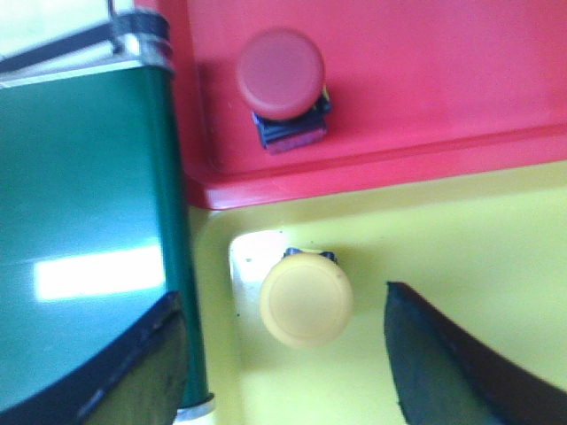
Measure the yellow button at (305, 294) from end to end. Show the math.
Actual size ≈ 3.8 cm
Opposite edges: (303, 252), (308, 346)
Apparent size = sqrt((308 - 303)^2 + (346 - 252)^2) = 94 px
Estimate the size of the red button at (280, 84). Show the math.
Actual size ≈ 3.9 cm
Opposite edges: (280, 28), (280, 119)
Apparent size = 119 - 28 = 91 px
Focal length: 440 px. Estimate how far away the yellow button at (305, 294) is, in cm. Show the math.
Depth = focal length * actual size / apparent size = 440 * 3.8 / 94 = 17.8 cm
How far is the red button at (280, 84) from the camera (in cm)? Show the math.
Depth = focal length * actual size / apparent size = 440 * 3.9 / 91 = 18.9 cm
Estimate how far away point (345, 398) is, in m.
0.248
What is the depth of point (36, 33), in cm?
28.1
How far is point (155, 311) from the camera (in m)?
0.099
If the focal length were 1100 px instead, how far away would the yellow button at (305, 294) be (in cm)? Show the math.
Depth = focal length * actual size / apparent size = 1100 * 3.8 / 94 = 44.5 cm
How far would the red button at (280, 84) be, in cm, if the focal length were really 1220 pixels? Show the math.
Depth = focal length * actual size / apparent size = 1220 * 3.9 / 91 = 52.3 cm
